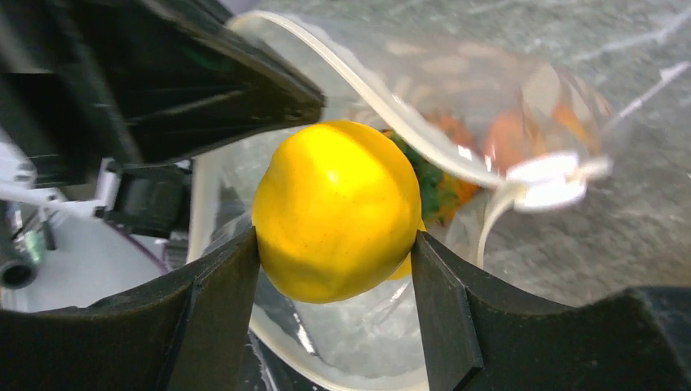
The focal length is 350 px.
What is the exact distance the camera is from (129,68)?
0.368 ft

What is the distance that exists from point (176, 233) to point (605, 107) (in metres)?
0.462

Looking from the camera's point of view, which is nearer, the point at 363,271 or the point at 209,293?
the point at 209,293

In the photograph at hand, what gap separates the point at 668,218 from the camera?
0.274 metres

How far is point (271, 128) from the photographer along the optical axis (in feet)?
0.522

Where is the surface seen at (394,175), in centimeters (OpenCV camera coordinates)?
(1.5, -0.6, 12.2)

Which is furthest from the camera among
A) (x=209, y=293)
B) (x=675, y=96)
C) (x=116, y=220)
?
(x=116, y=220)

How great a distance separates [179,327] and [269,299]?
0.364 meters

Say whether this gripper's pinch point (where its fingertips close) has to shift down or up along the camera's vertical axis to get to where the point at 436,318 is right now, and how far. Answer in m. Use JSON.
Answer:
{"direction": "down", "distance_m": 0.018}

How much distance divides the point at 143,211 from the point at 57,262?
447 mm

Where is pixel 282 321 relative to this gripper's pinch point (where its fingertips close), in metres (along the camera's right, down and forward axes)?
(-0.074, 0.128, 0.257)

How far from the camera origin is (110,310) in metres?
0.062

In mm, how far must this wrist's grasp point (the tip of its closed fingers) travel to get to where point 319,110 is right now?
58

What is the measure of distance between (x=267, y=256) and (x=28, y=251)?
2.748 feet

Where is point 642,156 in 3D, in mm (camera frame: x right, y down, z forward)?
(242, -31, 291)

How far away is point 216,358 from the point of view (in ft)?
0.316

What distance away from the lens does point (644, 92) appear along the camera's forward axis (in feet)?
0.988

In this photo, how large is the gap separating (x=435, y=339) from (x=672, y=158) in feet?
0.988

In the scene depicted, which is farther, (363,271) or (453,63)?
(453,63)

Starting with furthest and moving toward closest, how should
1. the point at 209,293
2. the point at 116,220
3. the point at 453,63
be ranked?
the point at 453,63 > the point at 116,220 > the point at 209,293

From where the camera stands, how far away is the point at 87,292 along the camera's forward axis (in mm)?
588

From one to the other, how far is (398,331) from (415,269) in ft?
0.773

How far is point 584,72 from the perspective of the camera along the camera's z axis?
326 millimetres

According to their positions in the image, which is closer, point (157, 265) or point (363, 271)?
point (363, 271)

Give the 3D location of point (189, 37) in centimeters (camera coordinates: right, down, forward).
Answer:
(-5.2, -5.0, 11.3)

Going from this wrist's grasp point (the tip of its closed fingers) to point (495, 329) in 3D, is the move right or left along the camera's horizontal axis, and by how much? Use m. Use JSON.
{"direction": "right", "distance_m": 0.031}

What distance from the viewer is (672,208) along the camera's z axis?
10.79 inches
